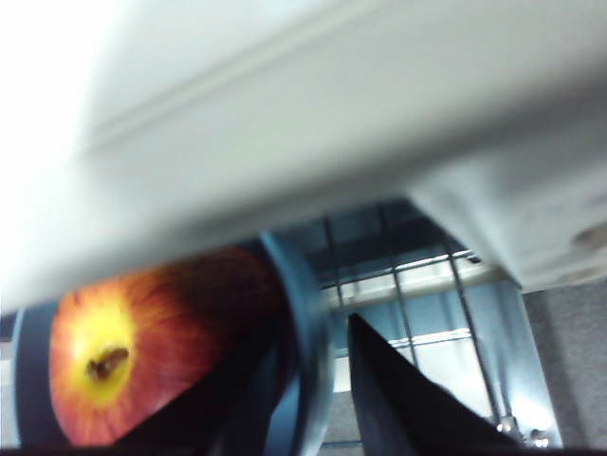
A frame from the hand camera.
Question: the camera and pixel (487, 121) more than 100mm apart? (yes/no)
Answer: No.

Question: How far off is pixel (291, 87) from pixel (27, 173)? [mm]
Answer: 43mm.

Question: Locate an apple and estimate the distance from the camera (mm).
Answer: (142, 351), 111mm

